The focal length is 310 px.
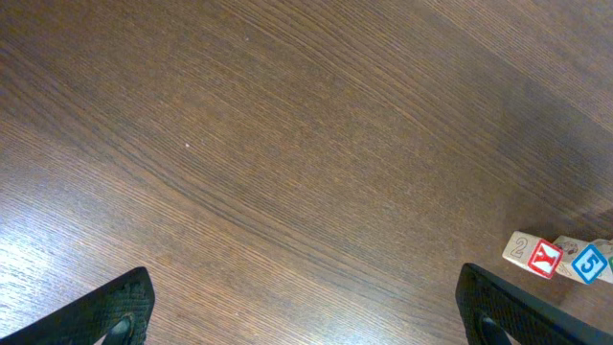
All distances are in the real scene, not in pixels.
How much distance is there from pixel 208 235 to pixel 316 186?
106 mm

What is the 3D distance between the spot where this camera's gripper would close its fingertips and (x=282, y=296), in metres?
0.209

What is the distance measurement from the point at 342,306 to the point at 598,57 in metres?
0.368

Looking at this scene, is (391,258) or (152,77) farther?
(391,258)

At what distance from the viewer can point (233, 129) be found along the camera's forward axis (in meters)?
0.277

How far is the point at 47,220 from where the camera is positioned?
0.259 metres

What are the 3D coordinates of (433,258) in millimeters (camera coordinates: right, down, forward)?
(124, 84, 305)

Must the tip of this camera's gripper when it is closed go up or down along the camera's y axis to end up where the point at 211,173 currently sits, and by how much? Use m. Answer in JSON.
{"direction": "up", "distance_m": 0.033}

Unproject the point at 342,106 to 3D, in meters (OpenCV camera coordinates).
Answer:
(0.033, -0.062, 0.289)

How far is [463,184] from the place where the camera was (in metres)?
0.306

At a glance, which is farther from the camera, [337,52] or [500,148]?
[500,148]

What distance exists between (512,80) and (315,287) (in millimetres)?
283

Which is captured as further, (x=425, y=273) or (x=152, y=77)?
(x=425, y=273)

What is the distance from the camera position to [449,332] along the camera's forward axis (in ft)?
1.014

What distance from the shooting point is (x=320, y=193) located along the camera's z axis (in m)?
0.288

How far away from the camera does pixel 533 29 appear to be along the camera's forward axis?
12.27 inches

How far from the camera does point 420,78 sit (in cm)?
29.8

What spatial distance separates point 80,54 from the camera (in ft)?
0.849

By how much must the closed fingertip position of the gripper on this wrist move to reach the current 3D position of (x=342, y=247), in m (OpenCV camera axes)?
(0.034, 0.036, 0.197)

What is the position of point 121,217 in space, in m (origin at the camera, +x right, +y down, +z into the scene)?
(-0.161, 0.038, 0.267)

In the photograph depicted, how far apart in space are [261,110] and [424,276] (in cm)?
22.4

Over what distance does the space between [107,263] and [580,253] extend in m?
0.433

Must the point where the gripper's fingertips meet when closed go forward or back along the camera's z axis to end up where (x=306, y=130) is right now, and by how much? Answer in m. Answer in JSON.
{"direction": "forward", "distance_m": 0.190}

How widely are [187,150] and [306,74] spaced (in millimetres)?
127

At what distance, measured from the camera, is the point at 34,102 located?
0.837ft
